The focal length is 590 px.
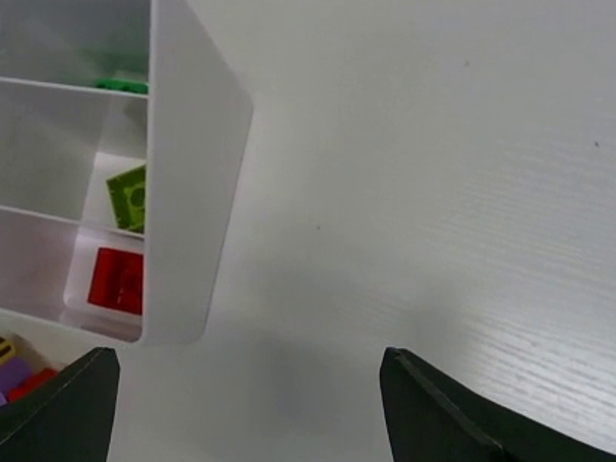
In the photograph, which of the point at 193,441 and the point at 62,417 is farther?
the point at 193,441

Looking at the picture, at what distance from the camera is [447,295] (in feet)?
0.965

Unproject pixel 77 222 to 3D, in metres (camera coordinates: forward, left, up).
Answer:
(0.323, 0.131, 0.005)

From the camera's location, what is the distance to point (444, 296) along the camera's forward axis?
294mm

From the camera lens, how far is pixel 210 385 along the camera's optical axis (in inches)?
12.15

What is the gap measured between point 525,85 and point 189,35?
16.8 cm

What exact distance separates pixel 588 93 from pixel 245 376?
220 mm

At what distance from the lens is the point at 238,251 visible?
319 millimetres

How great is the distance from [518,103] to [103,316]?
0.243 metres

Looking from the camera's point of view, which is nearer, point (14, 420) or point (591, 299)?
point (14, 420)

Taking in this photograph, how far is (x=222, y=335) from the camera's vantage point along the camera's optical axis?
0.312 meters

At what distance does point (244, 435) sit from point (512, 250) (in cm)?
16.4

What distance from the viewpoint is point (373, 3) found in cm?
32.8

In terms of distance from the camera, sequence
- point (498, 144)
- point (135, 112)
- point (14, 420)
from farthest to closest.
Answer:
point (498, 144), point (135, 112), point (14, 420)

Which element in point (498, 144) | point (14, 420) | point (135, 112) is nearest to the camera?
point (14, 420)

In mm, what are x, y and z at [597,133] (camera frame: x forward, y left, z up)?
(295, -137, 46)

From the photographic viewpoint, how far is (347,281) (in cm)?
30.4

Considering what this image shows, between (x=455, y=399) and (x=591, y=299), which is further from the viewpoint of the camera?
(x=591, y=299)

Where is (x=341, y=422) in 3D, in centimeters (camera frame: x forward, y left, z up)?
(29.3, -1.7, -9.7)

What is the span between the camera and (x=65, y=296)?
0.326 m

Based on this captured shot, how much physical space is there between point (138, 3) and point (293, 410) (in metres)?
0.204

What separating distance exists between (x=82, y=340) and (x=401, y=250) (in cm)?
18.6

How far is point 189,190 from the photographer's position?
26.6 cm
